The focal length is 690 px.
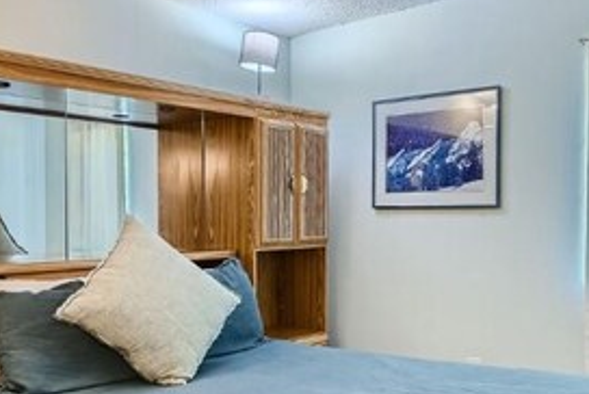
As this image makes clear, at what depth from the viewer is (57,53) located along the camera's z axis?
3.41 metres

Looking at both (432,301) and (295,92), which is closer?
(432,301)

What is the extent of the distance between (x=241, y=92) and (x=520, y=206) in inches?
72.8

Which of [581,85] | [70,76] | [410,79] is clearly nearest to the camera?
[70,76]

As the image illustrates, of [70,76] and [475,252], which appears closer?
[70,76]

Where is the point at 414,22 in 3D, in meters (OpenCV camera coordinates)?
(0.72, -1.03, 4.12)

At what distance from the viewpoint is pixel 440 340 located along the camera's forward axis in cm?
393

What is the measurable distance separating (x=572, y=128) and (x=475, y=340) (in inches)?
49.3

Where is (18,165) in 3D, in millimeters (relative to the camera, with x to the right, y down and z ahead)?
(-1218, -135, 3072)

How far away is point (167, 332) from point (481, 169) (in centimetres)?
204

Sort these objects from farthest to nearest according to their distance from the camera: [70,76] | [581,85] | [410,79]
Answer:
1. [410,79]
2. [581,85]
3. [70,76]

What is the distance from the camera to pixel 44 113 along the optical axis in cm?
317

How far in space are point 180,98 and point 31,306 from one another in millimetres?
1257

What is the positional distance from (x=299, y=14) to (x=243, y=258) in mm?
1561

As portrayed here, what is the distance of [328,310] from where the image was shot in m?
4.35

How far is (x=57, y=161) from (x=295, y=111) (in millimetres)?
1376

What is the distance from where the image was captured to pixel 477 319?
3.78 meters

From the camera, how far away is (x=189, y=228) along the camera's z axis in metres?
3.79

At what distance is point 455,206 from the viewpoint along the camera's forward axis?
12.7 feet

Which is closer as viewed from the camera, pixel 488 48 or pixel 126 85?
pixel 126 85

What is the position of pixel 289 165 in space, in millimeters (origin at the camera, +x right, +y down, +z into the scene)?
(-28, -174, 3908)

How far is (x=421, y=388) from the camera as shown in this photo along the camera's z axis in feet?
7.87

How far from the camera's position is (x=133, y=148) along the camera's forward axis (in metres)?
3.54
